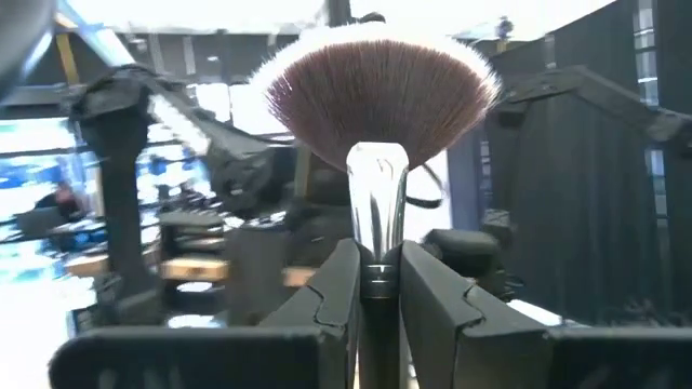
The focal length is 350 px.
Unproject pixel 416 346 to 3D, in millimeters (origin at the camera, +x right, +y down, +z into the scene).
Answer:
(16, 36, 84)

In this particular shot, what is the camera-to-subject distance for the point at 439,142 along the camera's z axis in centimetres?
11.0

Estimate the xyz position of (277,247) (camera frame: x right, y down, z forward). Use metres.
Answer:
(-0.040, 0.028, 0.198)

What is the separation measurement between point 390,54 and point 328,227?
0.114 meters

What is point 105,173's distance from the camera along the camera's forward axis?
16.50 inches

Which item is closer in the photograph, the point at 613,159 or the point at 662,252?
the point at 662,252

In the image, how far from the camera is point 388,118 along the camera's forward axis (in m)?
0.109

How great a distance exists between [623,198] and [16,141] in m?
4.837

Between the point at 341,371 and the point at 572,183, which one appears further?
the point at 572,183

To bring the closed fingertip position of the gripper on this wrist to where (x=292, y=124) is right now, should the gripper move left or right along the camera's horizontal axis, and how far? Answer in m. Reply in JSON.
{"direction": "left", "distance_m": 0.028}

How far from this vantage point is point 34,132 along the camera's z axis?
334.0 centimetres

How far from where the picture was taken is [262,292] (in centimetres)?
19.3

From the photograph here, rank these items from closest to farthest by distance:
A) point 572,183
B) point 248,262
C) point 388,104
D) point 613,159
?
point 388,104
point 248,262
point 613,159
point 572,183

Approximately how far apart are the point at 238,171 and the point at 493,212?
0.520m

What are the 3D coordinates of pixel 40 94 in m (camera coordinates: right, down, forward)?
(-3.100, -1.044, 3.489)

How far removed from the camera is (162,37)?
11.754ft

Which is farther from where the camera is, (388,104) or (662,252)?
(662,252)

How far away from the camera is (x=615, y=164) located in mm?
1725

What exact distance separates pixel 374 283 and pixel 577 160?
7.200 ft

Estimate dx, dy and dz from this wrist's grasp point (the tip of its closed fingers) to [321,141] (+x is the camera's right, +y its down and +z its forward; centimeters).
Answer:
(-1.9, -3.8, 0.6)

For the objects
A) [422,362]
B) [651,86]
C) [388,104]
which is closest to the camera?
[422,362]

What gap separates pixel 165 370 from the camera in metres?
0.036

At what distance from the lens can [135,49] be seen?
3522 millimetres

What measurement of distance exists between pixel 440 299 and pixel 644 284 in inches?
86.72

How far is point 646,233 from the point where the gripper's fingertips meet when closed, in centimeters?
209.2

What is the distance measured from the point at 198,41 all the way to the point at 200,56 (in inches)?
6.47

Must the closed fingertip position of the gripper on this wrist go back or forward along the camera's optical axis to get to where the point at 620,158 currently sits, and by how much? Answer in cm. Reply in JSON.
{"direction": "forward", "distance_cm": 158.8}
